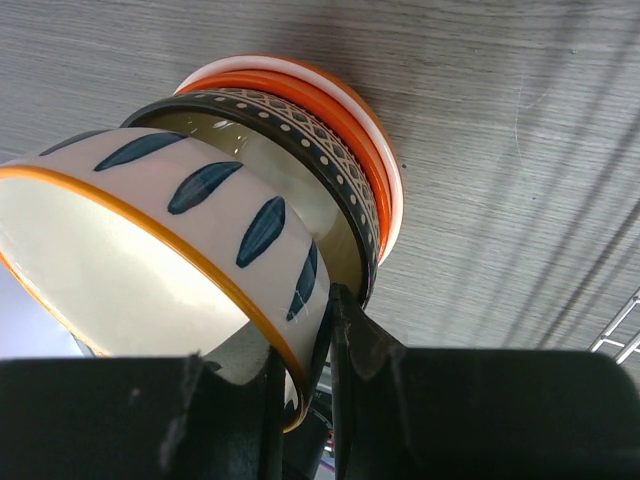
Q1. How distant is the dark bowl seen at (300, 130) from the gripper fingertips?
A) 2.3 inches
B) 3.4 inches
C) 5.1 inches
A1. A) 2.3 inches

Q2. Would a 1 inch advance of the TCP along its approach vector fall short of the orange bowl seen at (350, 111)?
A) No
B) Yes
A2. B) Yes

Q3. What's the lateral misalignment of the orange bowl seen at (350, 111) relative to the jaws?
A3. right 0.6 inches

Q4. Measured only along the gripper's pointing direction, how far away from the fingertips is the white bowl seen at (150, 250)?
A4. 0.6 inches

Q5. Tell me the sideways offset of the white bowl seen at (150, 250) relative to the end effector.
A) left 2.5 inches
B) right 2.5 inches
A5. A) left 2.5 inches

